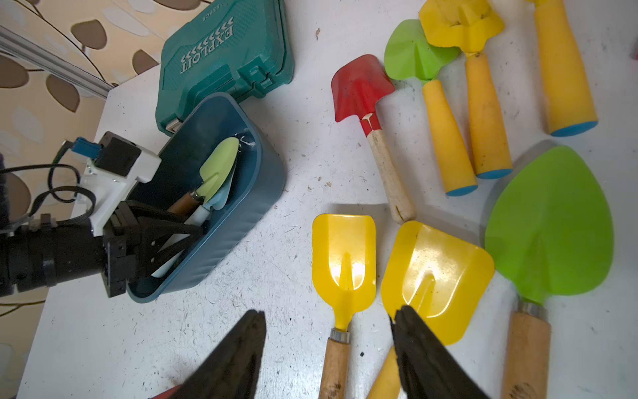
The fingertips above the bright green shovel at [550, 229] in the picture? No.
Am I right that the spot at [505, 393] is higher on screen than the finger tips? No.
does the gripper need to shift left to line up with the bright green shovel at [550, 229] No.
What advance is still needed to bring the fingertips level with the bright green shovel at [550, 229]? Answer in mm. Around 79 mm.
